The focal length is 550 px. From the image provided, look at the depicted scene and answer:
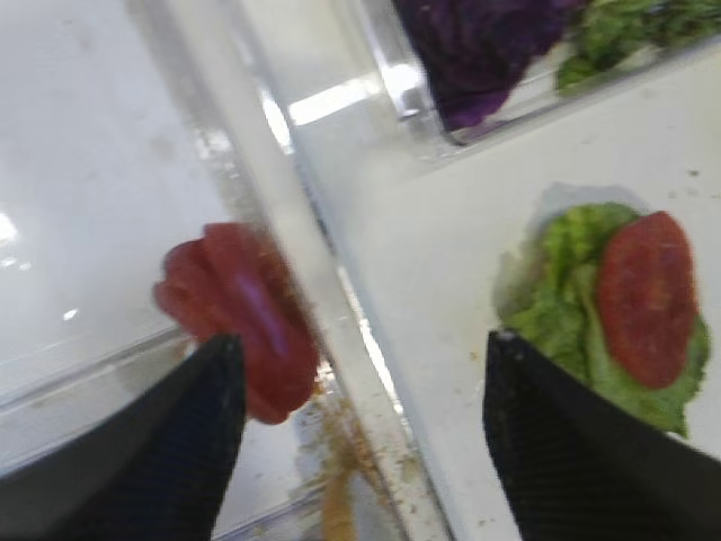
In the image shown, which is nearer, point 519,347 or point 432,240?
point 519,347

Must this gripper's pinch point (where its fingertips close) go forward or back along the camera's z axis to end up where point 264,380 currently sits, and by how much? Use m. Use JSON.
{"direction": "forward", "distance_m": 0.087}

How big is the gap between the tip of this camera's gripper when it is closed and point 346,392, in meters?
0.15

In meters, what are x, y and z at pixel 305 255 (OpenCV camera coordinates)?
(-0.026, 0.005, 0.259)

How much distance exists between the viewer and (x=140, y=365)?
0.829 feet

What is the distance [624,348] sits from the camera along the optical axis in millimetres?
247

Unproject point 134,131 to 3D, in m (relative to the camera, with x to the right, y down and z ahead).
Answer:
(-0.100, -0.050, 0.244)

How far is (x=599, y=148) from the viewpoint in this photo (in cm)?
27.8

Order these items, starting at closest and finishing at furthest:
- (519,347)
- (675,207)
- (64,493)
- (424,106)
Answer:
(64,493) → (519,347) → (424,106) → (675,207)

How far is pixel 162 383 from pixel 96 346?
0.18 meters

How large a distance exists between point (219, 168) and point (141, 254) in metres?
0.05

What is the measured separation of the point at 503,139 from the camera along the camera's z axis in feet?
0.89

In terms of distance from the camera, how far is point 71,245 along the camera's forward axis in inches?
9.59

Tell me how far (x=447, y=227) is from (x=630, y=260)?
81 millimetres

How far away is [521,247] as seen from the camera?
0.28 m

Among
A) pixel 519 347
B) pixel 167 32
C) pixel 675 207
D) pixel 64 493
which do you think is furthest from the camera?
pixel 675 207

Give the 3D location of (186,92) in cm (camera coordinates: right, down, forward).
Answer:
(-7.8, -6.7, 24.5)

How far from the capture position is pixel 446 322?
0.27m

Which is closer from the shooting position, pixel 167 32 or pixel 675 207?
pixel 167 32

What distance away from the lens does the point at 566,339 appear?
25.0 cm

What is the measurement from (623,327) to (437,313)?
0.270 ft

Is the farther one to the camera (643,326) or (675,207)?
(675,207)

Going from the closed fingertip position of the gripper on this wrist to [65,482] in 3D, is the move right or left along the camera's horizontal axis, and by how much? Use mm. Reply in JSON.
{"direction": "left", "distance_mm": 35}

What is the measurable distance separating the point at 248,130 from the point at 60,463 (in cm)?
19.7

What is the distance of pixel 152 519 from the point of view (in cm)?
7.2

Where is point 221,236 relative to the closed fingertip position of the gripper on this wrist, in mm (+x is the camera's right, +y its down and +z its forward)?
(-58, -31, 101)

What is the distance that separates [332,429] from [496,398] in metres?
0.17
